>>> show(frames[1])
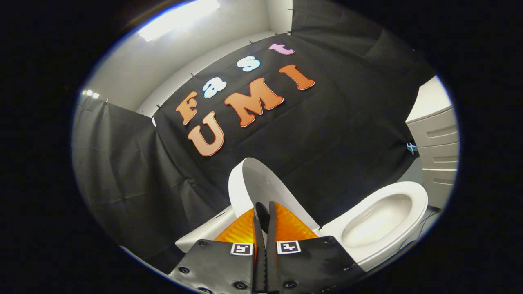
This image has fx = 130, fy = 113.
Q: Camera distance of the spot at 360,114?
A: about 0.80m
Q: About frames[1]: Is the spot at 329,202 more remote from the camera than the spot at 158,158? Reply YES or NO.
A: NO
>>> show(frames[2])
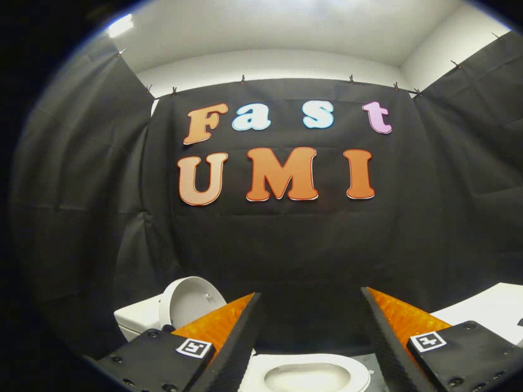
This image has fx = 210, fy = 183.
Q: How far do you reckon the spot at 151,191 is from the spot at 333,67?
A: about 1.71m
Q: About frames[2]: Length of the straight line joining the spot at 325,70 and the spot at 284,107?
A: about 0.64m
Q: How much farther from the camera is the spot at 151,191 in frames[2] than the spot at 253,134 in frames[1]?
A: 0.28m
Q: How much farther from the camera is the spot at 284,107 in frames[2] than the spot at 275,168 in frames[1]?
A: 0.32m
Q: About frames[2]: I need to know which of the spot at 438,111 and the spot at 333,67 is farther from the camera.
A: the spot at 333,67
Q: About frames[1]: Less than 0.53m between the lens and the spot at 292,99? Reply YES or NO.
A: NO
